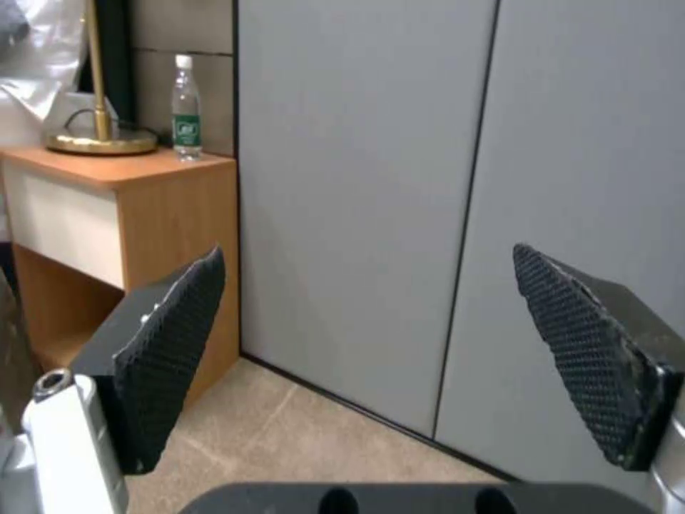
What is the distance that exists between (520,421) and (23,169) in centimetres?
106.7

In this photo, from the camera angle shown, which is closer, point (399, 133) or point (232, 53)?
point (399, 133)

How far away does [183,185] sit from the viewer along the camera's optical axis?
0.707 meters

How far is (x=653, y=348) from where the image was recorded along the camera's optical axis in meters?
0.072

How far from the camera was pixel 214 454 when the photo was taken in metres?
0.720

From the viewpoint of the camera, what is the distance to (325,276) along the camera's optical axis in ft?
2.678

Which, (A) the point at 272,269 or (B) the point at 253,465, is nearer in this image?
(B) the point at 253,465

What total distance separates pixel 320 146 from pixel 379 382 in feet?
1.404

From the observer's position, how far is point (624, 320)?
79 mm

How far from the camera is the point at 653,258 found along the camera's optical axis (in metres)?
0.554

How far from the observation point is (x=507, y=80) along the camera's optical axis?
586mm

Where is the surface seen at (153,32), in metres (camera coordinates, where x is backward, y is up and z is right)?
(-0.893, 0.435, -0.495)

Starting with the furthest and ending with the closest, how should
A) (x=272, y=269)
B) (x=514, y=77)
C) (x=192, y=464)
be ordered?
(x=272, y=269), (x=192, y=464), (x=514, y=77)

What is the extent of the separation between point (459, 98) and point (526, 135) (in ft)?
0.405

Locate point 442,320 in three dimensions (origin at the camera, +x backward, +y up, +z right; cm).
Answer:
(-72.3, -10.1, 20.6)

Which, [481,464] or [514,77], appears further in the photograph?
[481,464]

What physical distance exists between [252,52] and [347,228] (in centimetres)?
36.4

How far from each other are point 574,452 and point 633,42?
0.547 m

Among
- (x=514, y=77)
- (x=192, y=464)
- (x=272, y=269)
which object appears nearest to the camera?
(x=514, y=77)

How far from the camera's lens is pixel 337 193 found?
76.0cm

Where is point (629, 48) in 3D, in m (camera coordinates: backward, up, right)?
(-0.513, 0.232, 0.426)

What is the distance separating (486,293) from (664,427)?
2.102 ft

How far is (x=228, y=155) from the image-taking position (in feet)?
2.837
